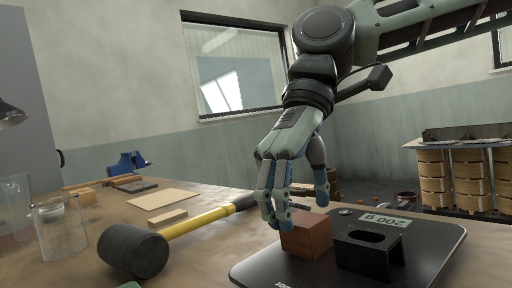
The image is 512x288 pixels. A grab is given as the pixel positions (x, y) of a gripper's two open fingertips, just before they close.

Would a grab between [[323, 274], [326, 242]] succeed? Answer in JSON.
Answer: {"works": false, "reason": "slips"}

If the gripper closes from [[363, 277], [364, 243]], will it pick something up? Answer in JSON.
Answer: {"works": true}

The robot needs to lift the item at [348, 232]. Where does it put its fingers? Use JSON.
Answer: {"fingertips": [[329, 269], [411, 252]]}

